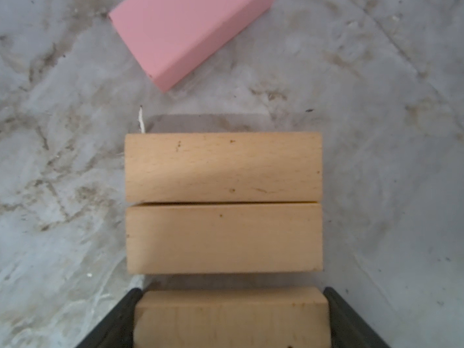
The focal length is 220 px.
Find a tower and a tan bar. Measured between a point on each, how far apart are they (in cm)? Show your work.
Tower: at (224, 238), depth ≈ 8.3 cm
Tan bar: at (231, 333), depth ≈ 8.3 cm
Offset in the image plane ≈ 3.4 cm
Depth offset = 8.3 - 8.3 = 0.0 cm
Total distance = √(offset in the image plane² + depth offset²) = √(3.4² + 0.0²) = 3.4 cm
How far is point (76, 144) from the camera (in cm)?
9.8
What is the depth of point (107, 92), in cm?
9.8
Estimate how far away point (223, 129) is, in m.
0.10
